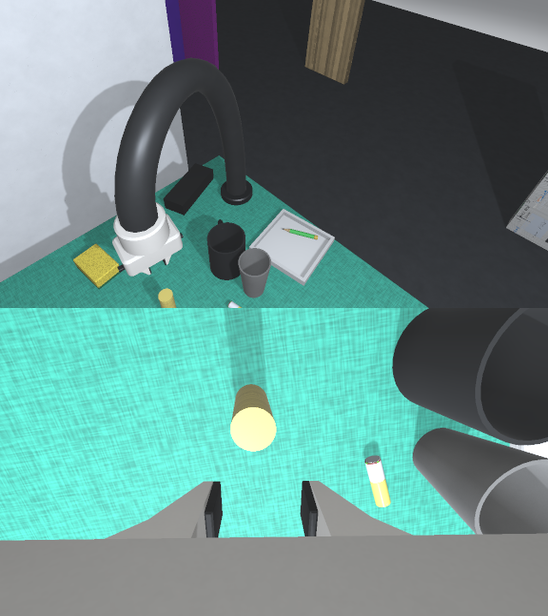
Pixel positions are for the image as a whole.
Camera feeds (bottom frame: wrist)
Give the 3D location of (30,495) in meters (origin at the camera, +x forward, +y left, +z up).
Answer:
(0.278, 0.218, -0.030)

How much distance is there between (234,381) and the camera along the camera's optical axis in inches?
10.03

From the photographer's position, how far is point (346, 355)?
25.4 cm

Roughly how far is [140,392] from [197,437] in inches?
2.28

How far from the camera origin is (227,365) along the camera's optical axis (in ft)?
0.82

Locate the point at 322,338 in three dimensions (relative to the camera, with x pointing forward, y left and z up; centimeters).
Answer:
(24.7, -3.9, 9.8)

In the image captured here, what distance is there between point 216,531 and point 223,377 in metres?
0.19

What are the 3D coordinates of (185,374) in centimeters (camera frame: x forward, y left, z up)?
(25.0, 7.1, 7.0)

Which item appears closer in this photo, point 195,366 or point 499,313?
point 499,313

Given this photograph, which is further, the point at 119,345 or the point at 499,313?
the point at 119,345

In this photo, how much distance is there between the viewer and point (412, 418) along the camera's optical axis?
0.918 ft

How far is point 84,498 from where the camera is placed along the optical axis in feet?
0.93

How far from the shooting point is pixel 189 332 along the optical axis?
0.24 m

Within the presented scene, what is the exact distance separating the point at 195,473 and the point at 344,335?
0.17 metres

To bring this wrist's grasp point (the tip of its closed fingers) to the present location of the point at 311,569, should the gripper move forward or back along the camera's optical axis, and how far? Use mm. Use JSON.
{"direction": "back", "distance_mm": 68}

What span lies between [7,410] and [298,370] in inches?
9.32

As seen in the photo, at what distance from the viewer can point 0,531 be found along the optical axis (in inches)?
11.42

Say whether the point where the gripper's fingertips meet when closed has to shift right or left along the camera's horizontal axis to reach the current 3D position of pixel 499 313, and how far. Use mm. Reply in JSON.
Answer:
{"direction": "right", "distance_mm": 122}

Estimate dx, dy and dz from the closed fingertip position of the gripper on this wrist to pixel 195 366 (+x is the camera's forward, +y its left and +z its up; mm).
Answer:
(149, 59, 87)

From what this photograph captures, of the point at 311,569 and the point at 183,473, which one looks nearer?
the point at 311,569

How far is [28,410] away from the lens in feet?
0.82

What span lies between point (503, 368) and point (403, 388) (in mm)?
75

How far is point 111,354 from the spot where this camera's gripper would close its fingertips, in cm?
20.9

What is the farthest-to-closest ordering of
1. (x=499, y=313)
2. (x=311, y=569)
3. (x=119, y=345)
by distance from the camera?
(x=119, y=345) > (x=499, y=313) > (x=311, y=569)

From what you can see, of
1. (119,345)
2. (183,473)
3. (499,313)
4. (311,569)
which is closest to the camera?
(311,569)

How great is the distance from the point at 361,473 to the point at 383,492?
26 mm

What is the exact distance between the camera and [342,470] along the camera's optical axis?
11.57 inches
